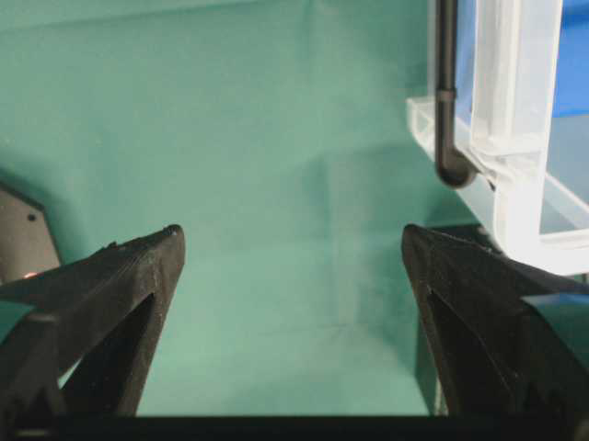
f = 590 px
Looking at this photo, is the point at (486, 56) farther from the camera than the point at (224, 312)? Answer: No
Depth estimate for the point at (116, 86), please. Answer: 13.8 inches
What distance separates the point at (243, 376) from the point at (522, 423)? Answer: 15.6 inches
